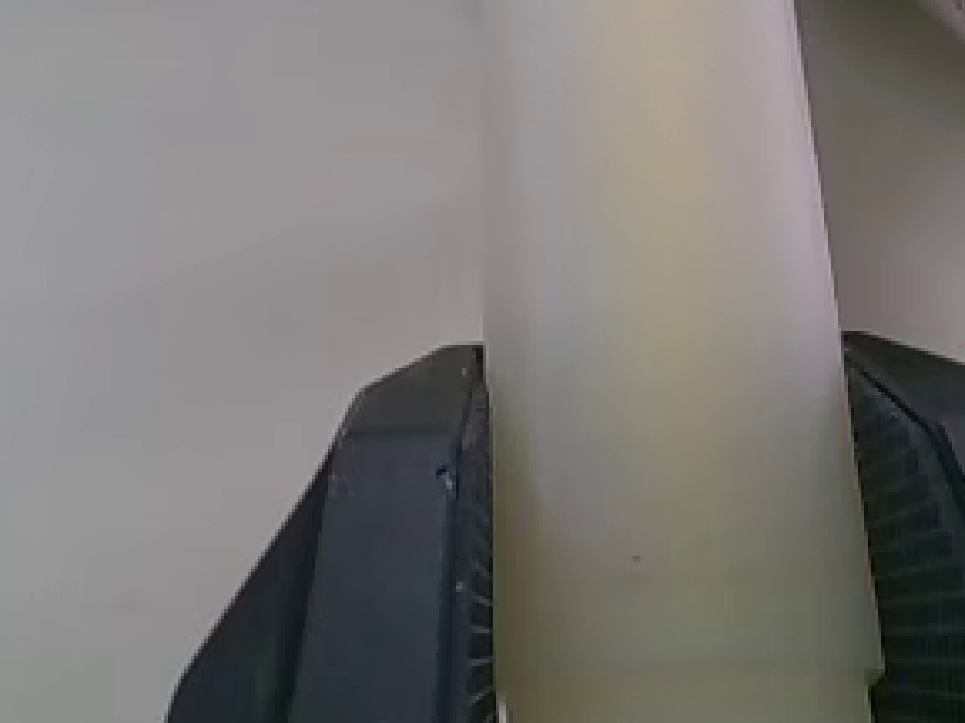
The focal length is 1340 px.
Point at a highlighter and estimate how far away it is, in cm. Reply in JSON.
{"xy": [641, 349], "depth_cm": 8.8}
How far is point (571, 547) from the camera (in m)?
0.083
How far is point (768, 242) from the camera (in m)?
0.091
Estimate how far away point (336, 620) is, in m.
0.065
